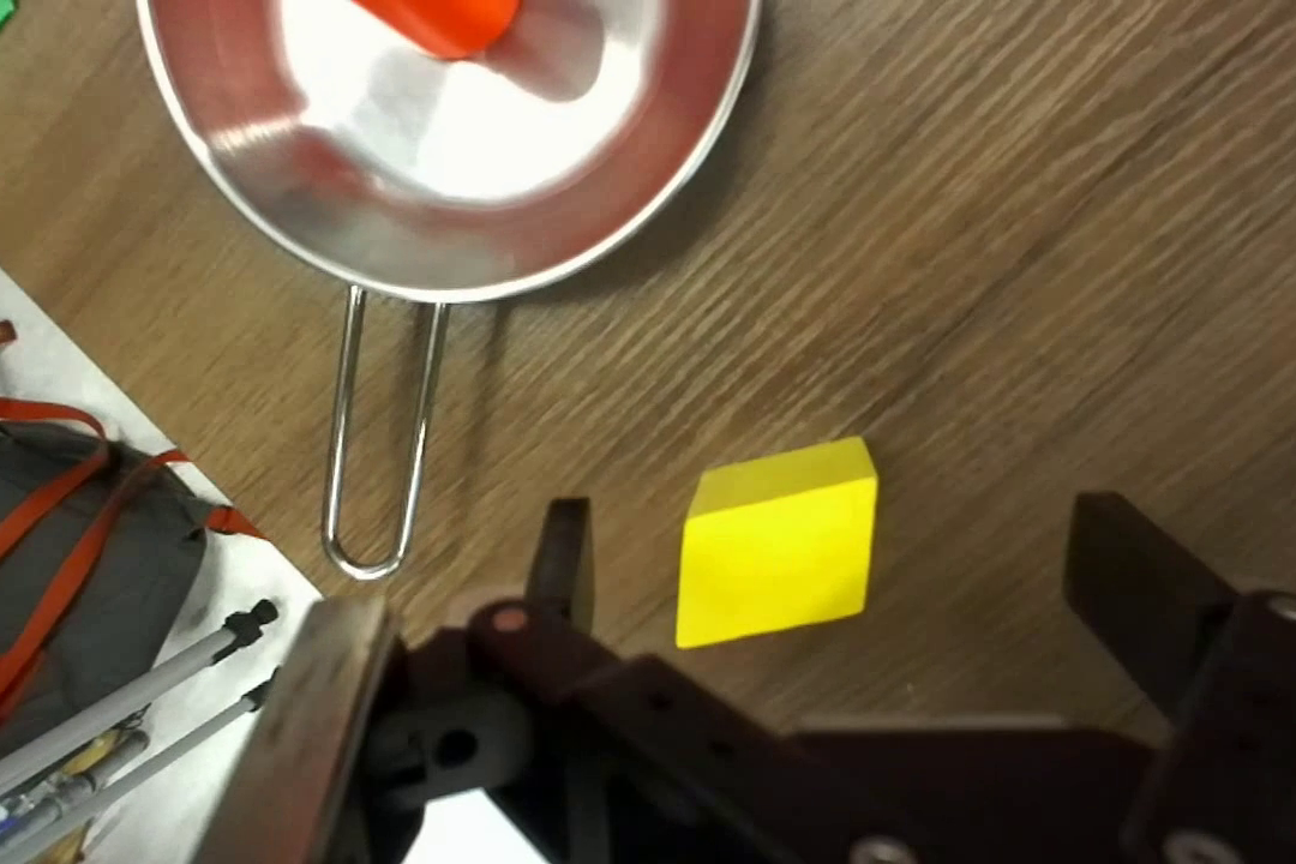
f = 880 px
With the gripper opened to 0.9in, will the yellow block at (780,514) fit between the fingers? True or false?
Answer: false
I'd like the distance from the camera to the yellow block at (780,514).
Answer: roughly 18.3cm
